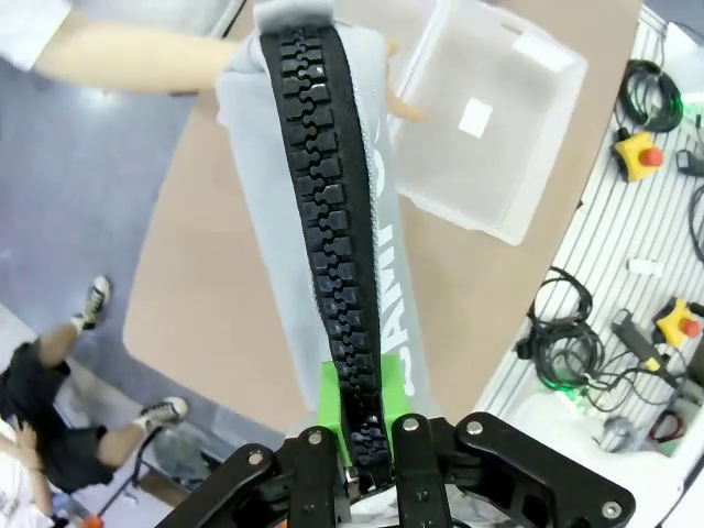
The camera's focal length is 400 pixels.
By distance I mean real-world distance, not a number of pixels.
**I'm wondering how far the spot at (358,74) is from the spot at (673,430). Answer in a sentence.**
Going straight from the spot at (673,430) to the spot at (358,74) covers 105.4 centimetres.

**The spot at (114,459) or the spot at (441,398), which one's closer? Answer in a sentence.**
Comparing the spot at (441,398) with the spot at (114,459), the nearer to the camera is the spot at (441,398).

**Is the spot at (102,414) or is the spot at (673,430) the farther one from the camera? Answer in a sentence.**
When the spot at (102,414) and the spot at (673,430) are compared by camera distance, the farther is the spot at (102,414).

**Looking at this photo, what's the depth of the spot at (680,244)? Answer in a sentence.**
The spot at (680,244) lies at roughly 61.6 centimetres from the camera.

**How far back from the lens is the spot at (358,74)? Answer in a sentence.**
The camera's distance to the spot at (358,74) comes out to 14.0 centimetres.

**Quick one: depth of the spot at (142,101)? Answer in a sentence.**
The distance between the lens and the spot at (142,101) is 139.8 centimetres.

